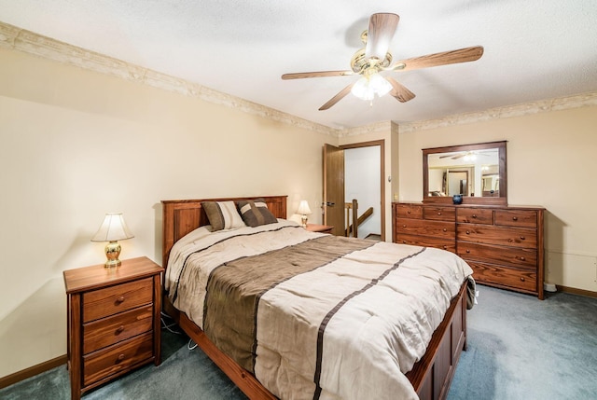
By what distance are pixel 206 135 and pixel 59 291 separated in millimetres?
1873

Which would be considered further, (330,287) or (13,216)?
(13,216)

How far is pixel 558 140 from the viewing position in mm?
3113

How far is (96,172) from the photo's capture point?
6.79 feet

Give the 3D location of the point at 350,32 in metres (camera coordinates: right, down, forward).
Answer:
(0.38, -1.22, 1.79)

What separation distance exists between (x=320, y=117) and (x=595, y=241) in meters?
3.81

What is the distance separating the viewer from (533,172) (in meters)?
3.28

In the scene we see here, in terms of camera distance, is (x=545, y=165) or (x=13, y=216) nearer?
(x=13, y=216)

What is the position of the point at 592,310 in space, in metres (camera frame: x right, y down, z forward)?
(3.16, 1.18, 2.64)

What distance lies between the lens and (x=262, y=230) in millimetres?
2633

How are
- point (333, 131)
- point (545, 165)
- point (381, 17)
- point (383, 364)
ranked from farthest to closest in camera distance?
point (333, 131), point (545, 165), point (381, 17), point (383, 364)

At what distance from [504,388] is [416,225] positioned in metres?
2.36

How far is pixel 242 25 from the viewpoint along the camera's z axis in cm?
174

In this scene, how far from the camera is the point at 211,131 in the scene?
9.29ft

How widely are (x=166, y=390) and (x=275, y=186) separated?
98.7 inches

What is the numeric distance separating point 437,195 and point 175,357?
4.02 meters

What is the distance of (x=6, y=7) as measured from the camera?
158cm

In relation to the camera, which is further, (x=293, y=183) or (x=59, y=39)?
(x=293, y=183)

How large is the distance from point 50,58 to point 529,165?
5.23 m

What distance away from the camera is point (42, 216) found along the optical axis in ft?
6.02

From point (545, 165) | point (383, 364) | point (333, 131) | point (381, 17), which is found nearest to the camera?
point (383, 364)

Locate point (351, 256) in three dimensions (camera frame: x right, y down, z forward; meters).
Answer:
(0.41, 0.44, 1.90)

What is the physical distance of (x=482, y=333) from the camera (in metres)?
2.26
